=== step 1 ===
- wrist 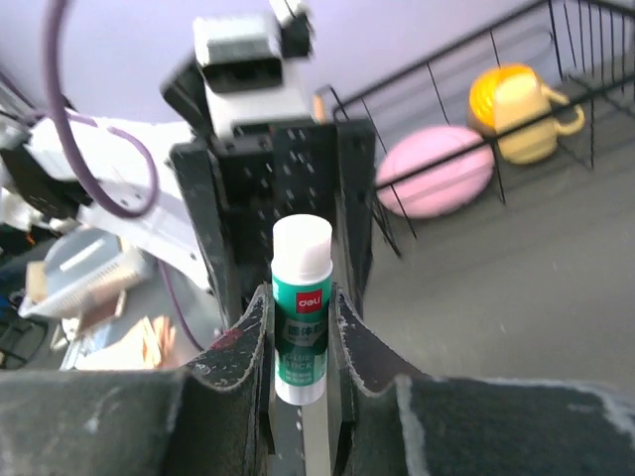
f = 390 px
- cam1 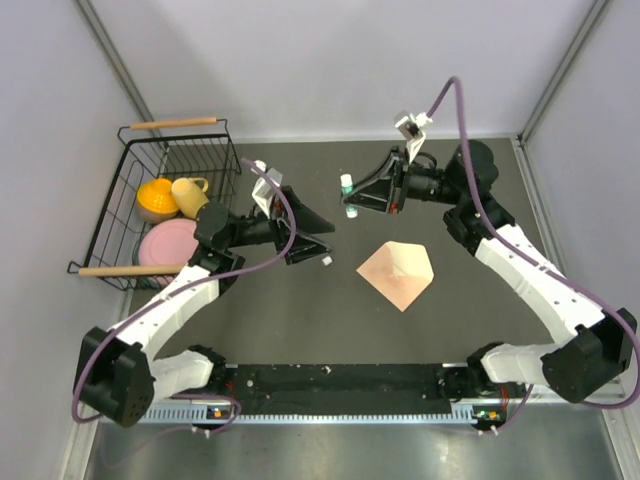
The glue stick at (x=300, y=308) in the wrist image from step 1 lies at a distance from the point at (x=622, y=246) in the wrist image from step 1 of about 515 mm.
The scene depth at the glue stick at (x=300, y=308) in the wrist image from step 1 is 120 mm.
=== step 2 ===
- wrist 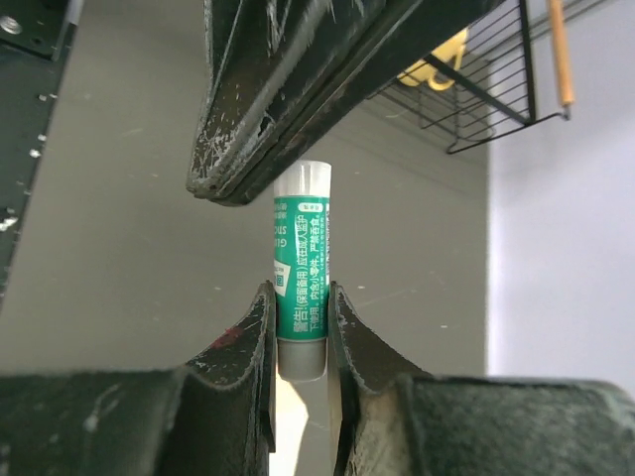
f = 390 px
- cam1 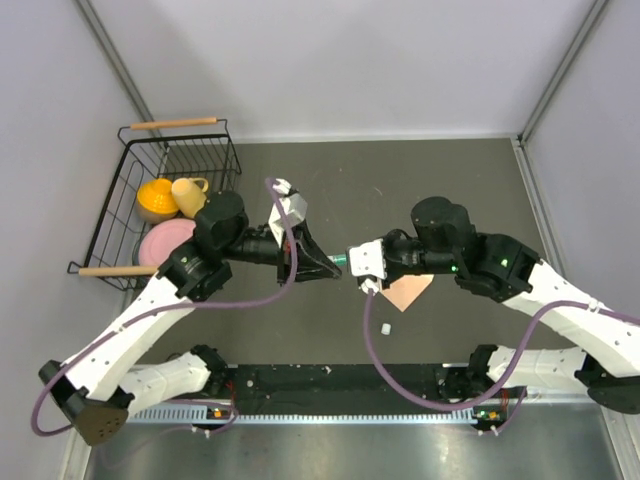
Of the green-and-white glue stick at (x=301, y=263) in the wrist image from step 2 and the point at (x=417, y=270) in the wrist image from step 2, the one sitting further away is the point at (x=417, y=270) in the wrist image from step 2.
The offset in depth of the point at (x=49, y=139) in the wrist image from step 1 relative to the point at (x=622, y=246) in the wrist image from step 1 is -80 mm.
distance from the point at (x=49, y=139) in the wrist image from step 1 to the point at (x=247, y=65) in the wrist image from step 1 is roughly 304 mm
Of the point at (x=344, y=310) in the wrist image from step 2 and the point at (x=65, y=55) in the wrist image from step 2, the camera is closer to the point at (x=344, y=310) in the wrist image from step 2.
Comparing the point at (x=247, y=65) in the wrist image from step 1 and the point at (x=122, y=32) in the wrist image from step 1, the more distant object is the point at (x=122, y=32) in the wrist image from step 1.
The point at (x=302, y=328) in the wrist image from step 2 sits 130 mm from the camera.
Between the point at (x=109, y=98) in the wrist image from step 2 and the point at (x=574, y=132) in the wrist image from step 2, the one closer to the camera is the point at (x=109, y=98) in the wrist image from step 2.
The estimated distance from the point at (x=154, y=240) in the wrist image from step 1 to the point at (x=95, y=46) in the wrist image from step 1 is 385 mm.
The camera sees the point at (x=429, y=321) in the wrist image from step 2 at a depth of 630 mm.
